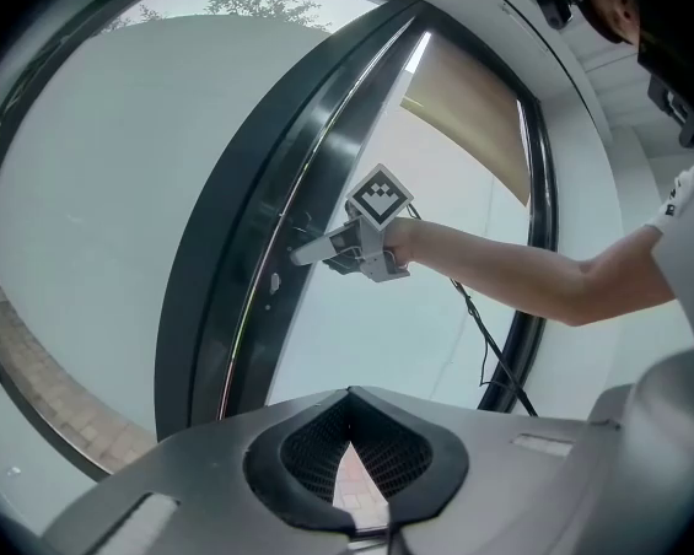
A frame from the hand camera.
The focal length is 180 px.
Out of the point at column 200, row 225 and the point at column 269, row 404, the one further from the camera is the point at column 269, row 404.
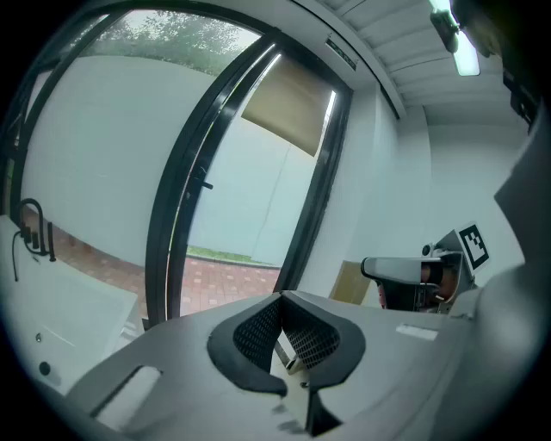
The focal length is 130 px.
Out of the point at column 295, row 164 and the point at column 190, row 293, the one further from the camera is the point at column 190, row 293.
